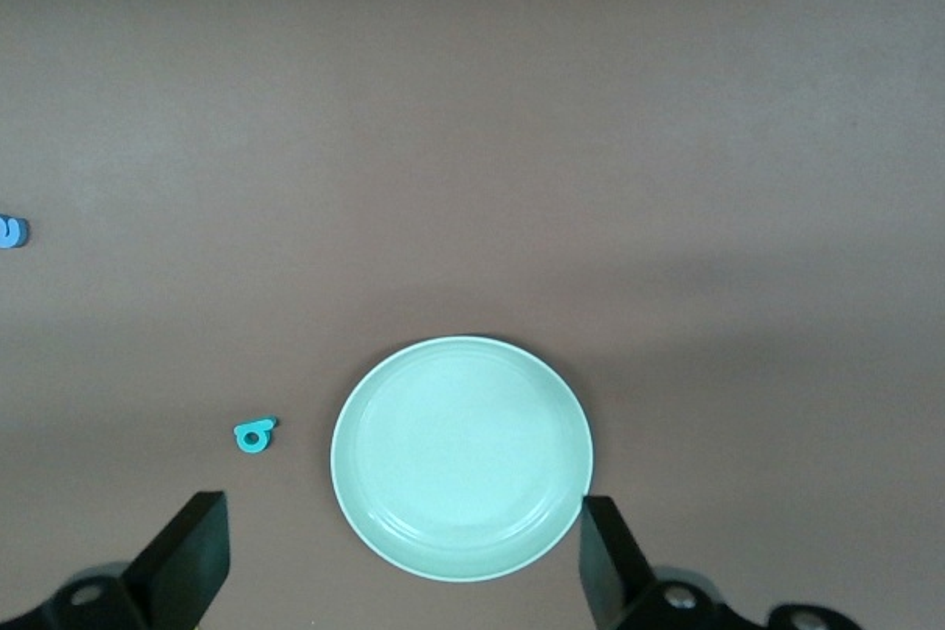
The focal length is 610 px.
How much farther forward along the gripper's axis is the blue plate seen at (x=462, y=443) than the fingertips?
30.3 cm
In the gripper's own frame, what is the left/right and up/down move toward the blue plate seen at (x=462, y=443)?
2.4 cm to the right, 9.8 cm down
